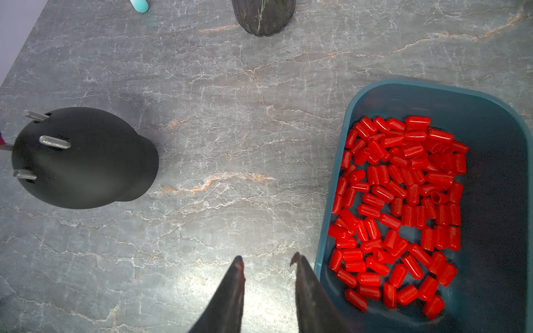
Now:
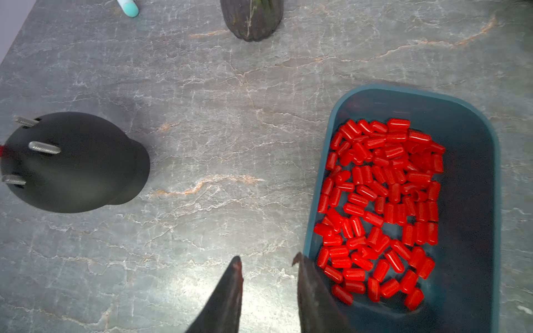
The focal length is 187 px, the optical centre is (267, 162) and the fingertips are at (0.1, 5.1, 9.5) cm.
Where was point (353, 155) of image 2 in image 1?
[368, 153]
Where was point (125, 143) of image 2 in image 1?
[134, 139]
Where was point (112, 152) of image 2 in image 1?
[121, 148]
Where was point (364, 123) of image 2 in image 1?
[380, 120]
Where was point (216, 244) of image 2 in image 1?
[225, 243]
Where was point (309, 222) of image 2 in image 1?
[323, 223]
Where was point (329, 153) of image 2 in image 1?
[344, 152]
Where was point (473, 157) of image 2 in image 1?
[500, 157]
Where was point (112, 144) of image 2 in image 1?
[122, 139]
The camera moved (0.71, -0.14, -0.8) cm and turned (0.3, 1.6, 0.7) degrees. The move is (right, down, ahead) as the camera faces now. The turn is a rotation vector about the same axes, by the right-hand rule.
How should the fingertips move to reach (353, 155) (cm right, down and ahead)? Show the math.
Same point in image 1: (368, 153)
Lens distortion: small
Corrected for the turn = (368, 153) rotated by (-0.3, -1.6, -0.7) degrees = (361, 153)
Disparity in x = 361 - 353 = 8 px, too small to triangulate
Estimated depth ≈ 24.8 cm
Right of the camera = (x - centre x) * depth / focal length = (353 - 267) * 24.8 / 187 = 11.4 cm
Down from the camera = (y - centre y) * depth / focal length = (155 - 162) * 24.8 / 187 = -0.9 cm
From the fingertips = (right, down, depth) - fingertips = (11.4, -0.9, 24.8) - (0.1, 5.1, 9.5) = (11.3, -6.0, 15.3) cm
Between the fingers? no
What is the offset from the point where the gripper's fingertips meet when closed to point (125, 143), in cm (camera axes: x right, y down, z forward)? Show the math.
Same point in image 1: (134, 139)
Lens distortion: small
Corrected for the turn = (134, 139) rotated by (-0.3, -1.6, -0.7) degrees = (126, 141)
Disparity in y = 141 - 143 = -2 px, too small to triangulate
Estimated depth ≈ 24.4 cm
Right of the camera ≈ -18.6 cm
Down from the camera ≈ -2.2 cm
From the fingertips = (right, down, depth) - fingertips = (-18.6, -2.2, 24.4) - (0.1, 5.1, 9.5) = (-18.7, -7.3, 14.9) cm
Between the fingers? no
